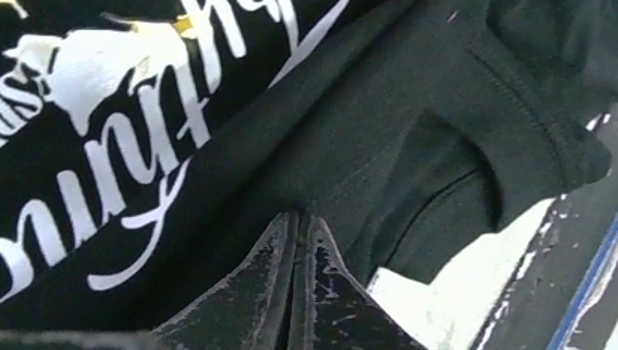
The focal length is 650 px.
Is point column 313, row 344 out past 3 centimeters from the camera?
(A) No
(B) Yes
(B) Yes
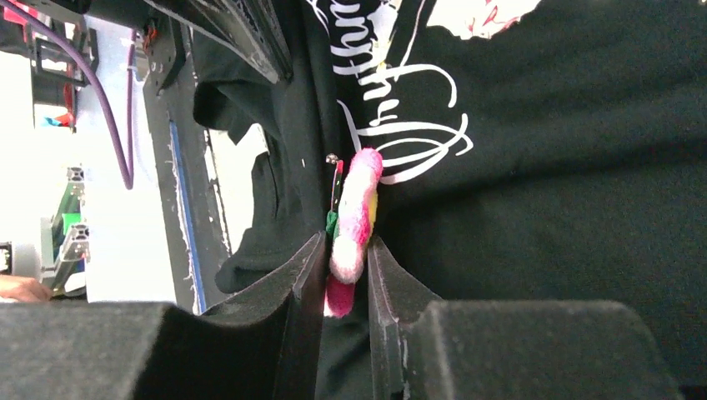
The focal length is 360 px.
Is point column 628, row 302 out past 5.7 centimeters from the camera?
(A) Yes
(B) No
(A) Yes
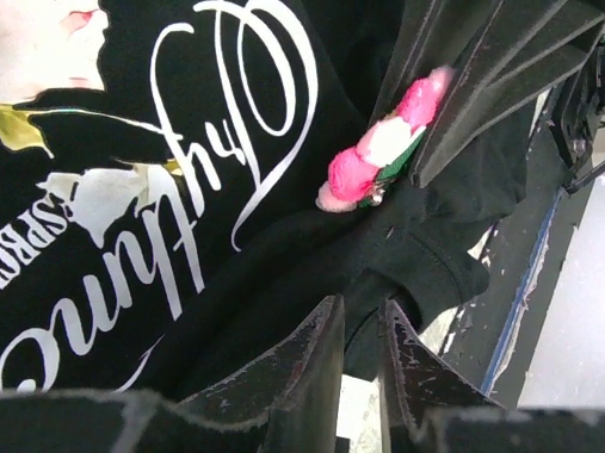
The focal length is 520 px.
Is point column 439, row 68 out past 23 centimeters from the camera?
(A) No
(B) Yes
(A) No
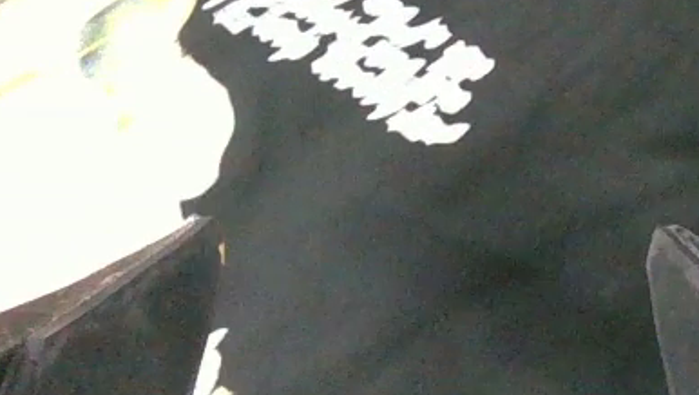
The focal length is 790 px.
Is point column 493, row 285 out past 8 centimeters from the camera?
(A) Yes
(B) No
(A) Yes
